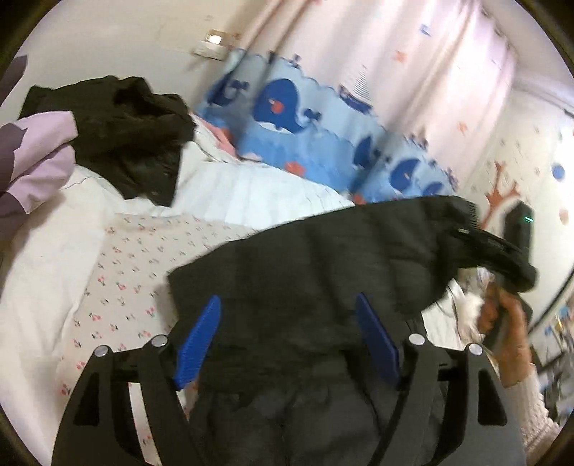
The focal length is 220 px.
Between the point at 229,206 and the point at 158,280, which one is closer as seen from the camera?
the point at 158,280

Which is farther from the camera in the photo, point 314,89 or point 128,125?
point 314,89

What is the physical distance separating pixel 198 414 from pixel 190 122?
635 millimetres

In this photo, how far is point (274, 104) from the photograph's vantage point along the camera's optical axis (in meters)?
0.756

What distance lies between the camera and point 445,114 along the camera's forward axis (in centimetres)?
86.3

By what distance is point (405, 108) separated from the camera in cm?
87.5

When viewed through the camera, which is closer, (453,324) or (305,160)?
(453,324)

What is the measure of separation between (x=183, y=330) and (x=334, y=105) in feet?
3.295

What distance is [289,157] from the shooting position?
3.005 feet

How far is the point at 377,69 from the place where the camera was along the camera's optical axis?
2.409ft

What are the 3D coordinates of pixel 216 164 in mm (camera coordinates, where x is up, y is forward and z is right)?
(256, 688, -243)

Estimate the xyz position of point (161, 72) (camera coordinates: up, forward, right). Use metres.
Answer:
(0.749, 0.646, -0.566)

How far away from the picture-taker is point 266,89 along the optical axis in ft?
2.307

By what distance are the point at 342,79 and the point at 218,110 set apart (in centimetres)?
55.1

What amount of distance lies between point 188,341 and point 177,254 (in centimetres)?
36.2

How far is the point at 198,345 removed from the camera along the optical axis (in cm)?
8.1

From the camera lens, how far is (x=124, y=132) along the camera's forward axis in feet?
1.001
